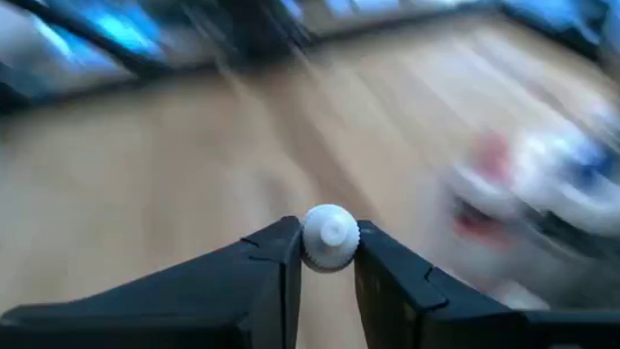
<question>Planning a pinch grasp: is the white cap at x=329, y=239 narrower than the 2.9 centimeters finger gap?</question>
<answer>yes</answer>
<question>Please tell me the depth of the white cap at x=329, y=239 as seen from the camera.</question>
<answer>9 centimeters</answer>
